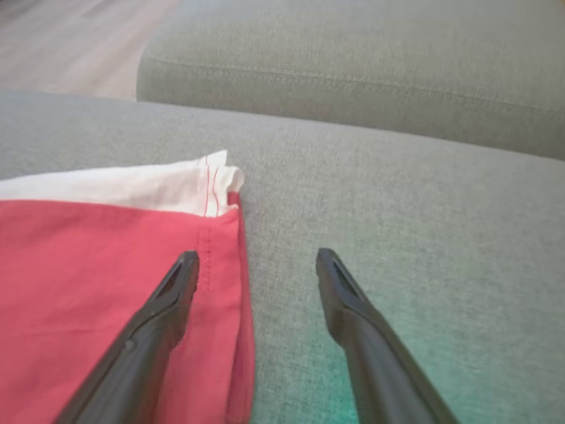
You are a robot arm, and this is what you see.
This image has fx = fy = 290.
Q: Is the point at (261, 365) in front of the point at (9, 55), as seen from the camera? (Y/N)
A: Y
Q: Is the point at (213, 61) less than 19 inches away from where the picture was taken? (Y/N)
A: Y
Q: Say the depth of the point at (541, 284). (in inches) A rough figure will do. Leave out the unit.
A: 5
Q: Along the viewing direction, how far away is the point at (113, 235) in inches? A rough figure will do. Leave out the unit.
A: 5
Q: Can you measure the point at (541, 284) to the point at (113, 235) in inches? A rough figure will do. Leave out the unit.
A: 7
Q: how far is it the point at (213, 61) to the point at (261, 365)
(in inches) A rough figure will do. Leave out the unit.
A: 13
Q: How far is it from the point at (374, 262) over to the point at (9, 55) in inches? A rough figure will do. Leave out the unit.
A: 68
